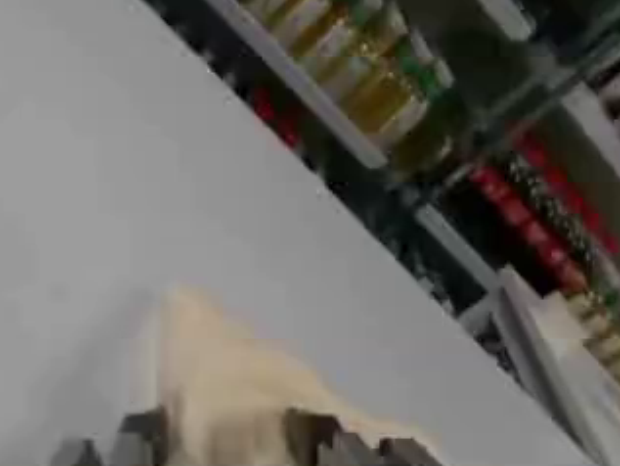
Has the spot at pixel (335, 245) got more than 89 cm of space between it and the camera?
no
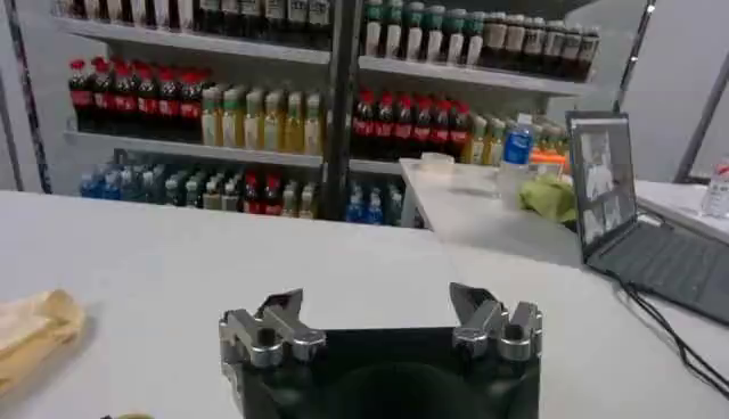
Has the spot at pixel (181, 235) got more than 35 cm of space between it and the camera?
yes
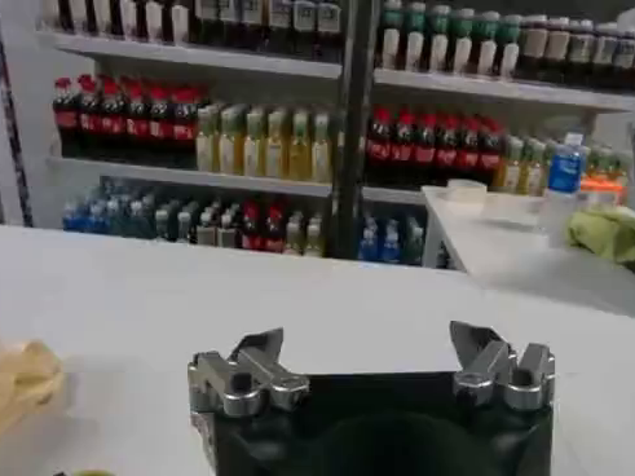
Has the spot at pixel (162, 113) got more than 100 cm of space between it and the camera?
yes
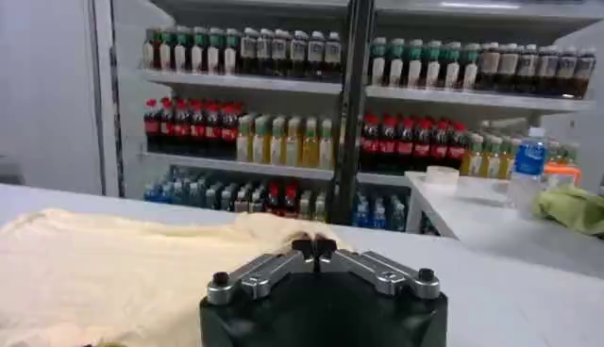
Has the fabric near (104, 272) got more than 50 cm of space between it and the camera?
no
